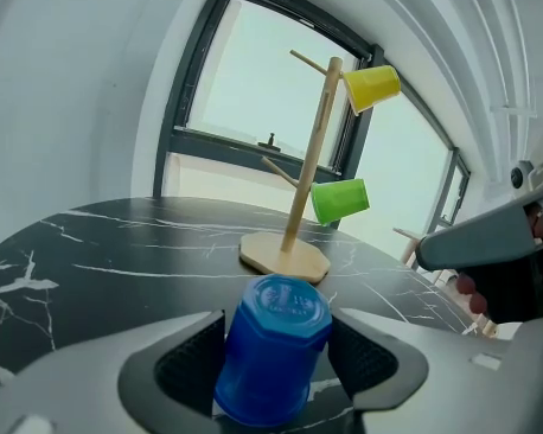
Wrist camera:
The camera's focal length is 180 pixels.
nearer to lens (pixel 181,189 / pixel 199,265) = pixel 199,265
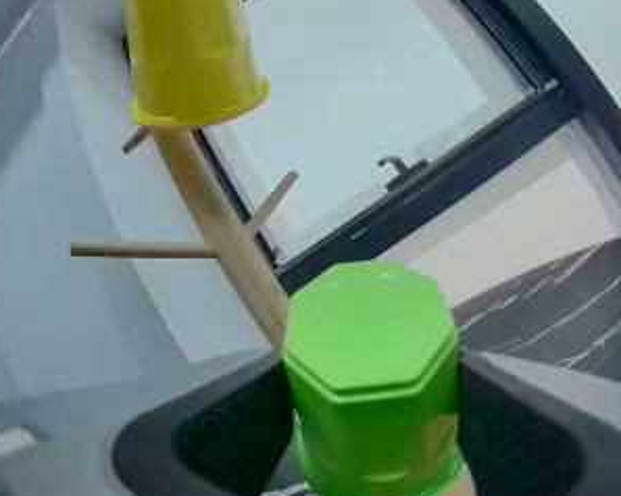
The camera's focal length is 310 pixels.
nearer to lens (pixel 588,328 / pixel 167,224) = pixel 588,328
